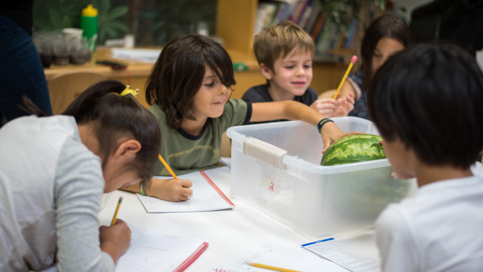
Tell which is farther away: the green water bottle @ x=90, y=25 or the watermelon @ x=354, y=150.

The green water bottle.

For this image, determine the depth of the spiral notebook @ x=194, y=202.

1.37m.

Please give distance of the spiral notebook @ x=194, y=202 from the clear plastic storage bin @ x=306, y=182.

0.30m.

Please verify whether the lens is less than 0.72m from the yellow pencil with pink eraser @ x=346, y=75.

No.

